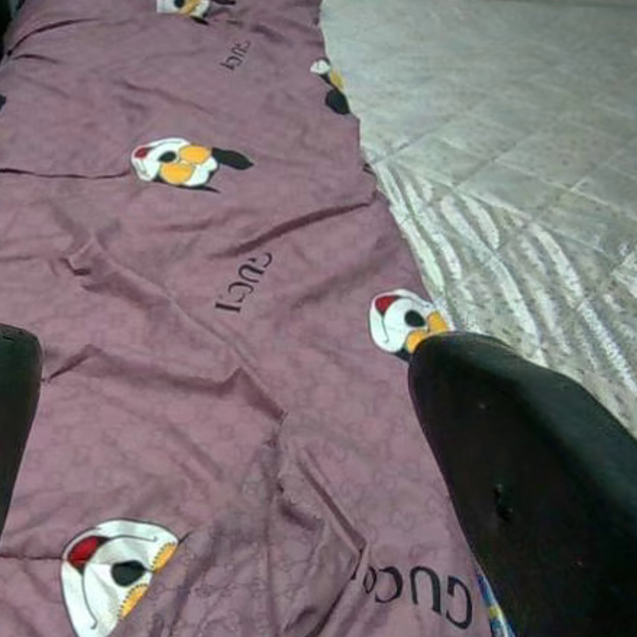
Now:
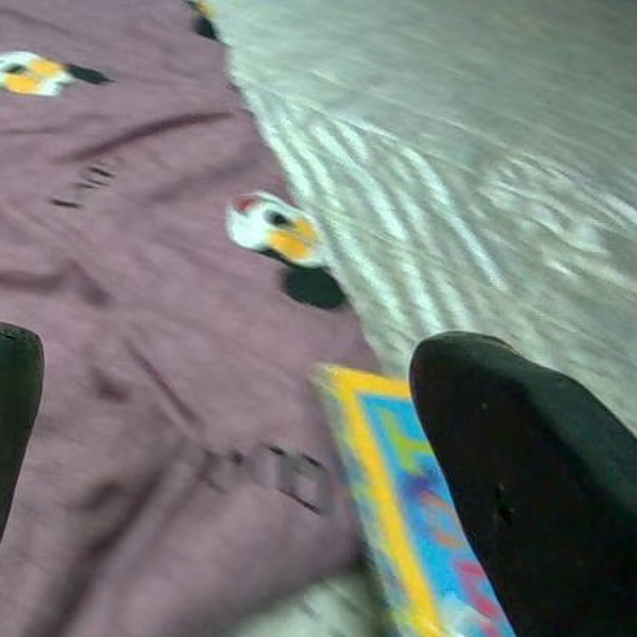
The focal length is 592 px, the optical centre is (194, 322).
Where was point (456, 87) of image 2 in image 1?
[590, 150]
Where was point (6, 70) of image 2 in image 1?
[162, 159]
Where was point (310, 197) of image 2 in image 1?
[443, 287]
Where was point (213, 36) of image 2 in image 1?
[346, 112]
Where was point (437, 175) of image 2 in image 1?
[570, 259]
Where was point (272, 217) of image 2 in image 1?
[410, 316]
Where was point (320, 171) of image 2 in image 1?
[451, 256]
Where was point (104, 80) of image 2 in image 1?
[247, 164]
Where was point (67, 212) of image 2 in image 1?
[229, 314]
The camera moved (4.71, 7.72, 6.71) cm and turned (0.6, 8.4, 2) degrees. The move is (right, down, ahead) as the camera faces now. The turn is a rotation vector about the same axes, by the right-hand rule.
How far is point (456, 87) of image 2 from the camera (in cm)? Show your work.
In image 1: (590, 150)
Lens distortion: small
With the camera's turn undone = (590, 150) rotated by (-0.6, -8.4, -2) degrees = (469, 159)
Parallax in y = 159 − 87 = 72 px
Pixels from centre = 159 − 322 = -163 px
Depth = (focal length × move down − pixels from centre × move ahead) ÷ parallax = (592 × 7.72 − (-163) × 6.71) ÷ 72 = (4570.24 − (-1093.73)) ÷ 72 = 5663.97 ÷ 72 = 78.7 cm
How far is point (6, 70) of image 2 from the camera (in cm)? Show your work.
In image 1: (162, 159)
Lens distortion: small
With the camera's turn undone = (162, 159) rotated by (-0.6, -8.4, -2) degrees = (68, 165)
Parallax in y = 165 − 70 = 95 px
Pixels from centre = 165 − 322 = -157 px
Depth = (focal length × move down − pixels from centre × move ahead) ÷ parallax = (592 × 7.72 − (-157) × 6.71) ÷ 95 = (4570.24 − (-1053.47)) ÷ 95 = 5623.71 ÷ 95 = 59.2 cm
